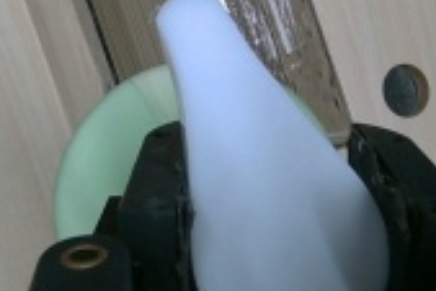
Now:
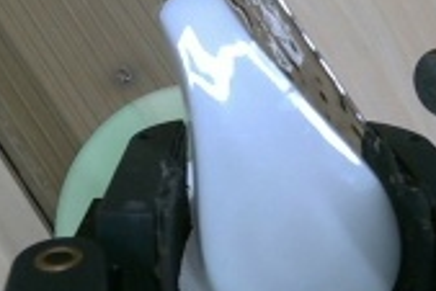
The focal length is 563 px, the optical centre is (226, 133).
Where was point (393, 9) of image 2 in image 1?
[382, 26]
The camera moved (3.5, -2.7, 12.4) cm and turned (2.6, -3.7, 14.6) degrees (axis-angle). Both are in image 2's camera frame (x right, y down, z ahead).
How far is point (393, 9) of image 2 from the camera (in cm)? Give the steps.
Match in image 1: (382, 26)
Lens distortion: small
With the camera's turn undone = (382, 26) rotated by (-2.6, 3.7, -14.6) degrees = (391, 10)
Shift in x = 391 − 393 = -2 px, too small to triangulate
Depth by eye ≈ 38.0 cm
